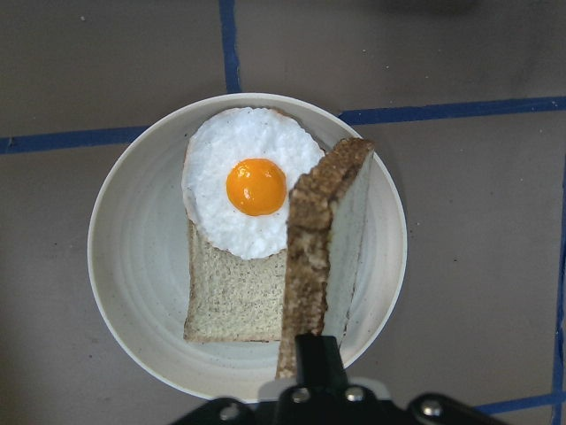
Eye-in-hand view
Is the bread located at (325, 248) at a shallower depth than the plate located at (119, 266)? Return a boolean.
True

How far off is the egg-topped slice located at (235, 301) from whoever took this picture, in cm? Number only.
26.8

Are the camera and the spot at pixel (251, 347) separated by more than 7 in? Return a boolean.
True

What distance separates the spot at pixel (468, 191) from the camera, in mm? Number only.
297

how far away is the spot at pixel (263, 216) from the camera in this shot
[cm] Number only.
25.0

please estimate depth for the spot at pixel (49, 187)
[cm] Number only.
26.0

